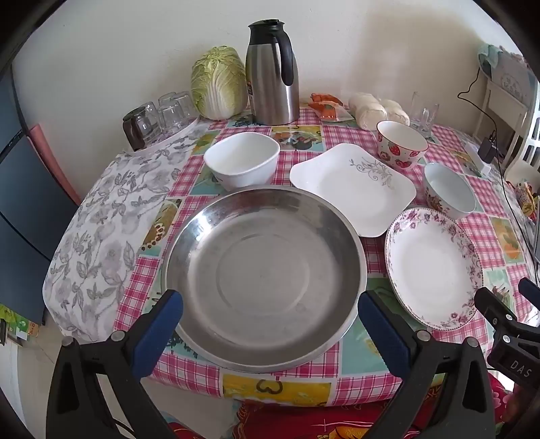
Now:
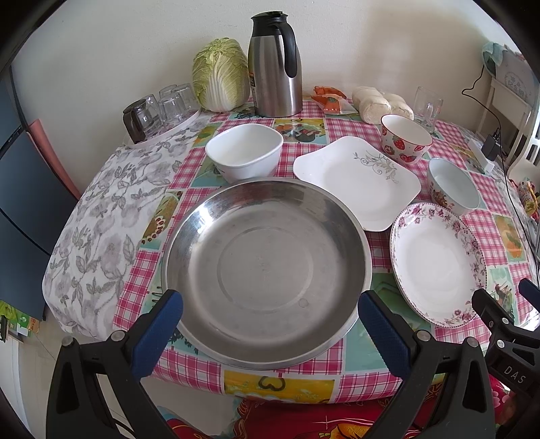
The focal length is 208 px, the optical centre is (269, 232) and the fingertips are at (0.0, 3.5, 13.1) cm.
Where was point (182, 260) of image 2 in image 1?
[181, 266]
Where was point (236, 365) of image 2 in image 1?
[235, 368]
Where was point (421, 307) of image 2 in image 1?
[416, 311]
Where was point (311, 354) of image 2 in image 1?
[308, 357]
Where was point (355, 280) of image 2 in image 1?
[350, 285]
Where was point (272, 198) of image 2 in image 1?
[269, 205]
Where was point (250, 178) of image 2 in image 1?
[247, 186]
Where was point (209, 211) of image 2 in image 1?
[207, 219]
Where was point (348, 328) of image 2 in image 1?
[344, 331]
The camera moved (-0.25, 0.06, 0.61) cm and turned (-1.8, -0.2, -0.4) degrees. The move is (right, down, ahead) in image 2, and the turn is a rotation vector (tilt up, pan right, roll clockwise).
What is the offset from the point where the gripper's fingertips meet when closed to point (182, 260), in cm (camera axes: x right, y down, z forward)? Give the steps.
Same point in image 1: (181, 266)
Lens distortion: small
Without the rotation = (181, 266) rotated by (1.8, 0.2, 0.4) degrees = (182, 259)
Parallax in y = 259 - 260 = -1 px, too small to triangulate
Depth by eye ≈ 24.0 cm
Right of the camera ≈ -10.8 cm
Down from the camera ≈ 3.5 cm
From the fingertips = (right, down, depth) - fingertips = (-10.8, 3.5, 24.0) - (0.0, 3.5, 13.1) = (-10.8, 0.0, 10.9) cm
Between the fingers? no
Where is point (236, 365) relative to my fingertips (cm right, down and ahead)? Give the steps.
Same point in image 1: (235, 368)
Lens distortion: too large to triangulate
Depth by eye ≈ 15.7 cm
Right of the camera ≈ -2.9 cm
Down from the camera ≈ 12.0 cm
From the fingertips = (right, down, depth) - fingertips = (-2.9, 12.0, 15.7) - (0.0, 3.5, 13.1) = (-2.9, 8.5, 2.6) cm
Between the fingers? no
